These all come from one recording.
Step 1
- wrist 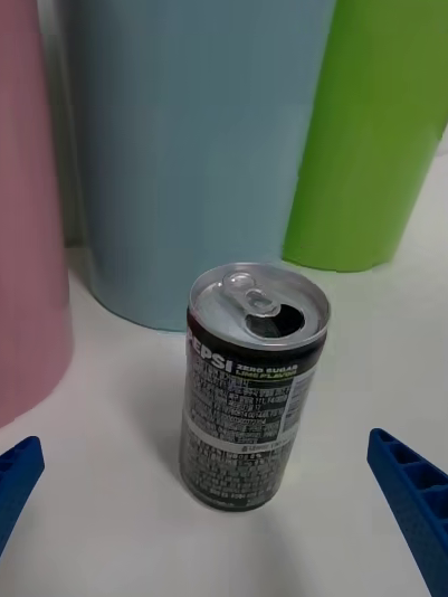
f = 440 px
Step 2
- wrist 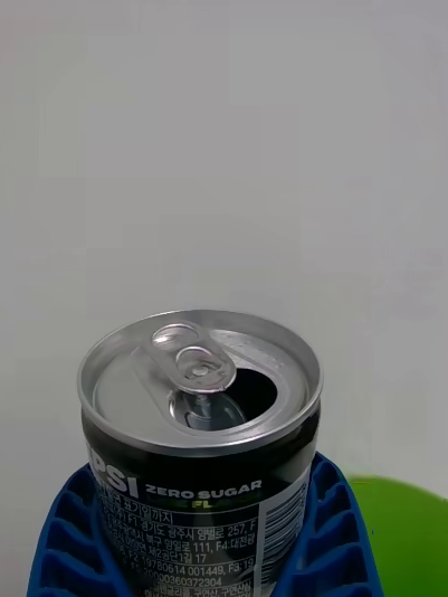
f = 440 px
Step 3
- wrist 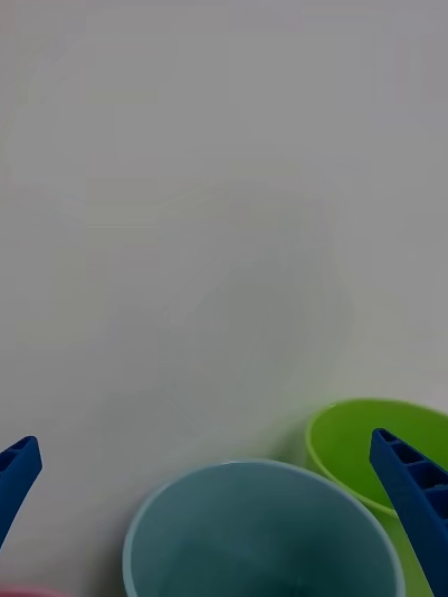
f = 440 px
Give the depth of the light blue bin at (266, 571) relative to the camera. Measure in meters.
0.341 m
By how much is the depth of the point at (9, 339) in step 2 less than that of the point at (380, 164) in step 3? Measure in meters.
0.126 m
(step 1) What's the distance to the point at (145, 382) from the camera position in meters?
0.265 m
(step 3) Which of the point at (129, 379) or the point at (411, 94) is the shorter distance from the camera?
the point at (129, 379)
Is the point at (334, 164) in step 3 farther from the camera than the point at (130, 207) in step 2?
yep
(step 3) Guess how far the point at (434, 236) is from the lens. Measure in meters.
0.475 m
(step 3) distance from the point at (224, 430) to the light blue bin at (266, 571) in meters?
0.119 m
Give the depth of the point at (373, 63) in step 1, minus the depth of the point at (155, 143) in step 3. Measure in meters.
0.052 m
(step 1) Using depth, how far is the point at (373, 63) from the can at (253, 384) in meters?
0.251 m
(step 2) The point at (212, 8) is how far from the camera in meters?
0.323 m
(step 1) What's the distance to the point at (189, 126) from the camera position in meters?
0.228 m
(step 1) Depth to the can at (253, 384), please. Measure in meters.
0.151 m
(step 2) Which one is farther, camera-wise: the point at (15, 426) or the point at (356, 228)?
the point at (356, 228)
